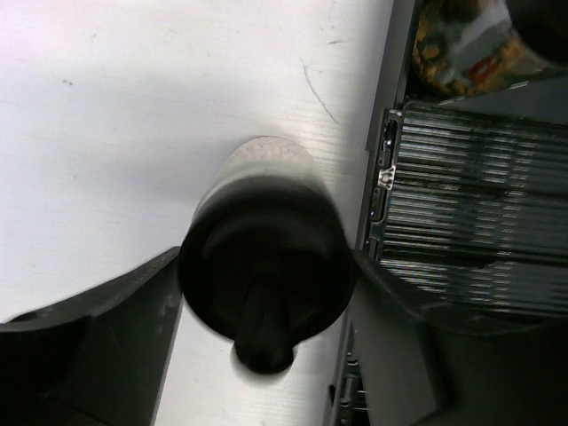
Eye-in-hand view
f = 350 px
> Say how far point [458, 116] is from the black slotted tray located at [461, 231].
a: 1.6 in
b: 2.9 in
b: 2.9 in
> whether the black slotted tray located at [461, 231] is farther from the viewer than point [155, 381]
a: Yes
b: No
a: Yes
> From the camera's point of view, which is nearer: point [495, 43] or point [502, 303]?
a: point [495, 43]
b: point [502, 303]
a: point [495, 43]
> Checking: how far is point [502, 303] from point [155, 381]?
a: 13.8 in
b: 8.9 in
b: 8.9 in
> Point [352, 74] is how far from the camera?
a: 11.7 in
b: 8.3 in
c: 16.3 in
b: 8.3 in
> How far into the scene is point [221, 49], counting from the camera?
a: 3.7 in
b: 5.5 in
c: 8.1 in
c: 8.1 in
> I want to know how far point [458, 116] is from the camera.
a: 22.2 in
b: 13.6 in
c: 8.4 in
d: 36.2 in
c: 8.4 in
